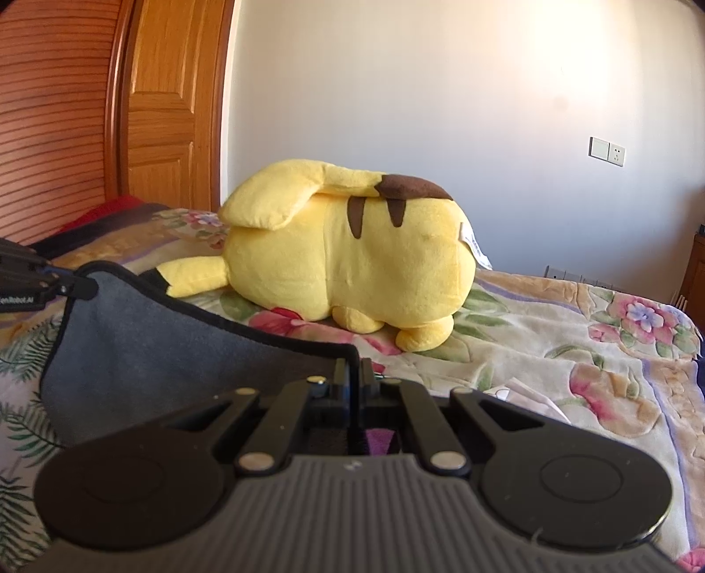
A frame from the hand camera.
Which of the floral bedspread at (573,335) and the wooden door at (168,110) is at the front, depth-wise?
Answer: The floral bedspread
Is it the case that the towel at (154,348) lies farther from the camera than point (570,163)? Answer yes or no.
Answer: No
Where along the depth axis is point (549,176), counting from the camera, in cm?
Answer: About 111 cm
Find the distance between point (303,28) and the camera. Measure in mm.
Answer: About 1229 mm
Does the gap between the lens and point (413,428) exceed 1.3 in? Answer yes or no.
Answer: Yes
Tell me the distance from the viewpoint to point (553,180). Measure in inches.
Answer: About 44 in
